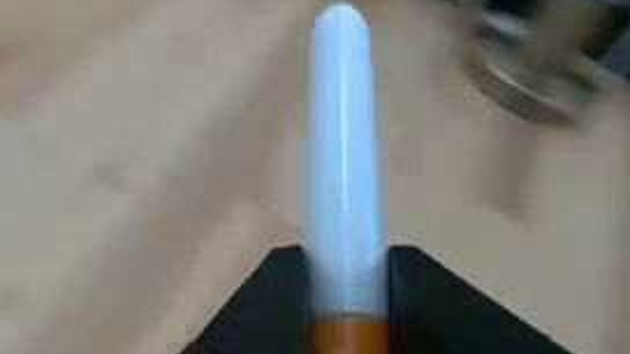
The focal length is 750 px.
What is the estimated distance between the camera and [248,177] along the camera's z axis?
0.36m

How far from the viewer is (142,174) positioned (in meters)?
0.33

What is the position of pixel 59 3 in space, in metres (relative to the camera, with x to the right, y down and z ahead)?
(-0.140, -0.095, 0.400)

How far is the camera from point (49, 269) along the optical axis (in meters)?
0.28

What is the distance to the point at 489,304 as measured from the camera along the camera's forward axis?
0.09 metres

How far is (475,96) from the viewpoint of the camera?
18.62 inches

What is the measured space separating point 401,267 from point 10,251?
0.23 m

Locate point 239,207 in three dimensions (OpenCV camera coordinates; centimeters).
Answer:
(-3.5, 1.3, 34.1)

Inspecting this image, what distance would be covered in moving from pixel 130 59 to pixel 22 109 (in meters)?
0.07

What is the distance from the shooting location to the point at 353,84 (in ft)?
0.38

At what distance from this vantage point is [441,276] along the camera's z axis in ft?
0.31

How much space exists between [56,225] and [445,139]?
22.5cm

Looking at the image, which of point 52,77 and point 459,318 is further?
point 52,77

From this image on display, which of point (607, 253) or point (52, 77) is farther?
point (607, 253)

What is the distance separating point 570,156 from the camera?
0.46 metres

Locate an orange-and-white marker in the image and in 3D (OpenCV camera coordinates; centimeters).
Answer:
[339,276], at (0.3, 1.3, 10.0)

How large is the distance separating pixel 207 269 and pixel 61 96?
115 millimetres

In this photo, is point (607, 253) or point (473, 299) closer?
point (473, 299)
